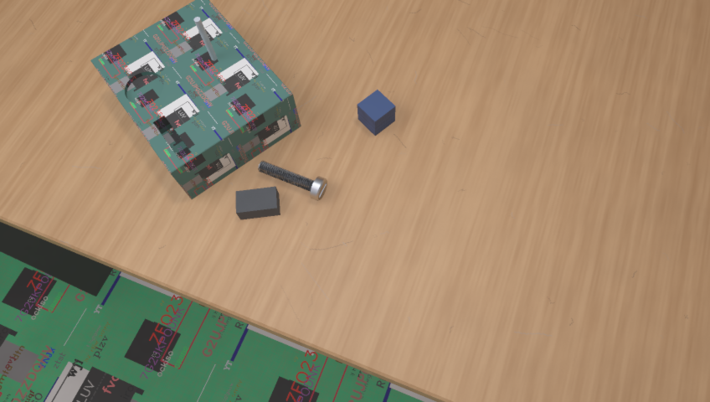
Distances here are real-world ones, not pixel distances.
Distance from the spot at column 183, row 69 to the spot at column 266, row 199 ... 0.126 m
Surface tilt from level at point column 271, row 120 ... 90°
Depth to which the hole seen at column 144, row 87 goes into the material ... 0.004 m
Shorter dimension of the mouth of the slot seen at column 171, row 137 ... 0.010 m
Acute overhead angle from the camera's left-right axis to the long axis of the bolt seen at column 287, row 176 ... 24°
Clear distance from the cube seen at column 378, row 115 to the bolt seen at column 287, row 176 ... 0.060 m
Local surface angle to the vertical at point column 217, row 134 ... 90°
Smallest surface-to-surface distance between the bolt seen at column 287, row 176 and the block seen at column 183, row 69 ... 0.013 m
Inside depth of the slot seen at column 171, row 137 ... 0.017 m
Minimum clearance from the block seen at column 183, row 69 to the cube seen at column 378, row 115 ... 0.049 m
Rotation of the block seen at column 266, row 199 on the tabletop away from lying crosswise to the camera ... 6°
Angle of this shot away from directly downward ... 24°
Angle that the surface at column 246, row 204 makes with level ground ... 0°
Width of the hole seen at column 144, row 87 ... 0.031 m
